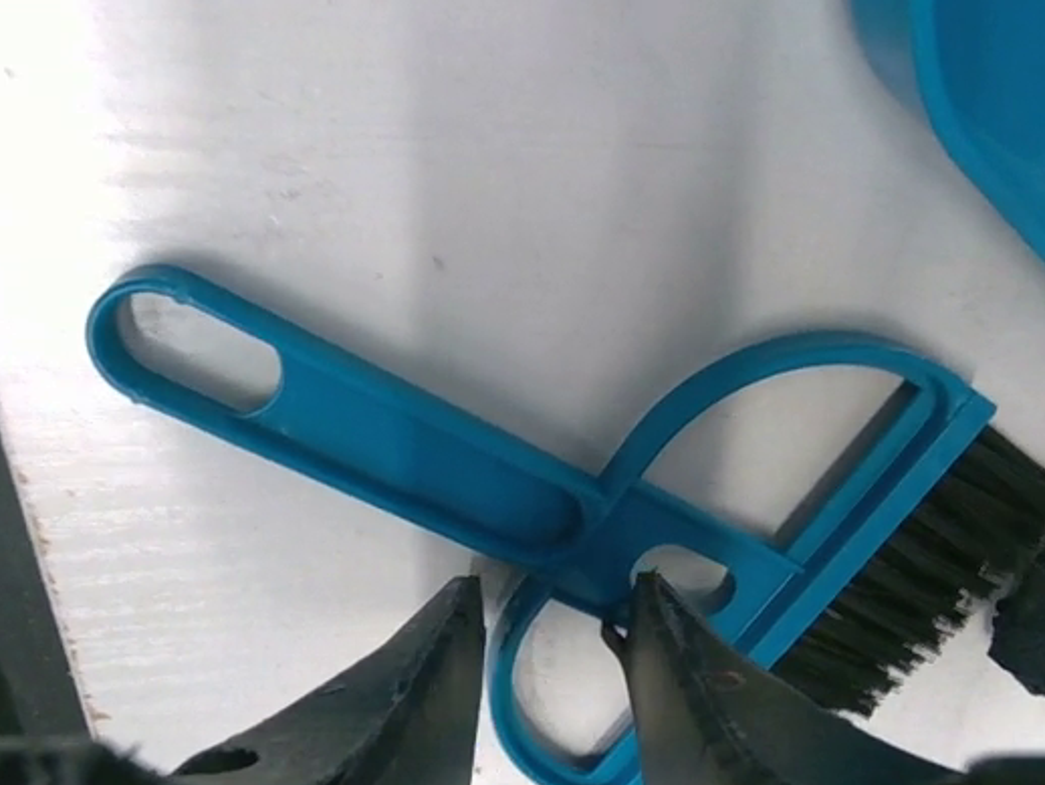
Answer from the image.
[request] How far should the jaws open to grab the blue dustpan handle at pixel (x=350, y=424)?
(A) 29 millimeters
(B) 19 millimeters
[reply] (B) 19 millimeters
[request] Guess how far the blue dustpan handle at pixel (x=350, y=424) is from the lens.
(A) 130 millimeters
(B) 262 millimeters
[reply] (A) 130 millimeters
[request] Give an estimate of the overall length of the blue dustpan handle at pixel (x=350, y=424).
(A) 39 millimeters
(B) 79 millimeters
[reply] (B) 79 millimeters
